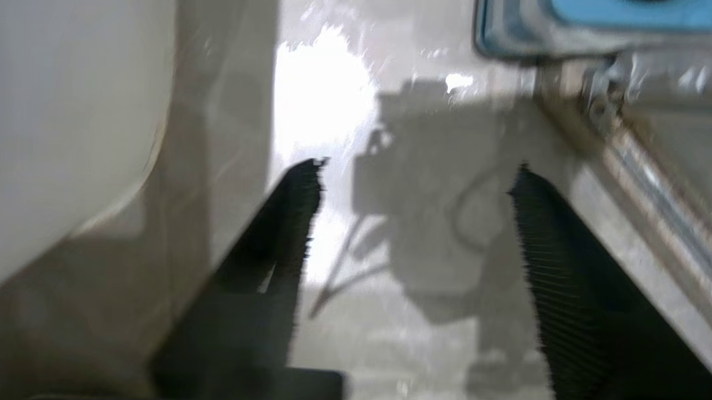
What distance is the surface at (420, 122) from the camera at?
0.326 m.

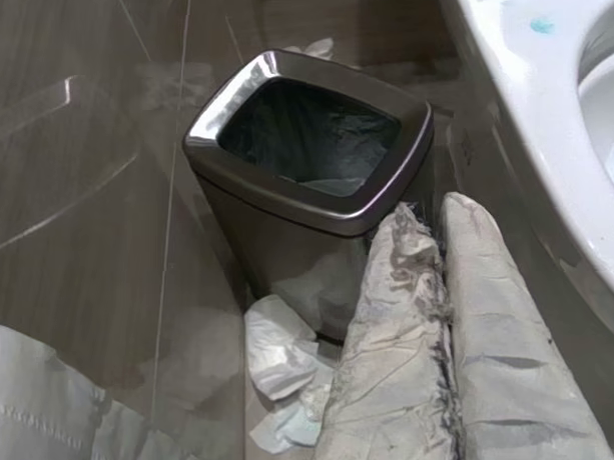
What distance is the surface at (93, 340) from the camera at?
0.466 m.

